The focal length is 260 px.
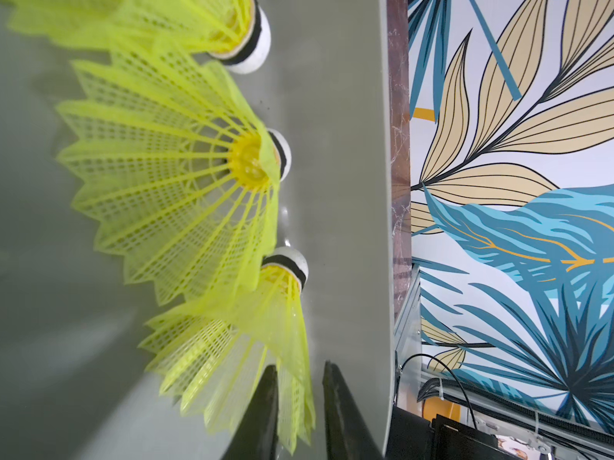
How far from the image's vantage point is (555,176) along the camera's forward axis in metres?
0.393

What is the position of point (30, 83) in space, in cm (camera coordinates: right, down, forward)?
(-7.0, -3.5, 6.3)

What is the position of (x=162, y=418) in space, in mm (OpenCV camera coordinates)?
(-57, 70, 101)

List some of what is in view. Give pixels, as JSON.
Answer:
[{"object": "shuttlecock", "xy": [237, 349]}]

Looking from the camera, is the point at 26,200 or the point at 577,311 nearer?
the point at 26,200

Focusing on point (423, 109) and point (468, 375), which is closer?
point (423, 109)

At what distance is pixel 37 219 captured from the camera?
67 millimetres

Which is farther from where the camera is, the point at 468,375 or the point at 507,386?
the point at 468,375

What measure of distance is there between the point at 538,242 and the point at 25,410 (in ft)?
1.924

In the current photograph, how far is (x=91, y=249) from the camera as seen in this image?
7.7 centimetres

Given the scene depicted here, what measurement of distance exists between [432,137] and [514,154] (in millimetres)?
122

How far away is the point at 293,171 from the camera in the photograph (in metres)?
0.147

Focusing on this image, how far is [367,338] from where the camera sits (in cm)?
15.9

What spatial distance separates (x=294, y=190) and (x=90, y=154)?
0.311 ft

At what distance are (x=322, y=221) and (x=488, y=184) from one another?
1.383 feet

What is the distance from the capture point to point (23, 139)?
63mm

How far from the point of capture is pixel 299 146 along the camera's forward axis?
0.462 ft

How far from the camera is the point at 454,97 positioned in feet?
1.385
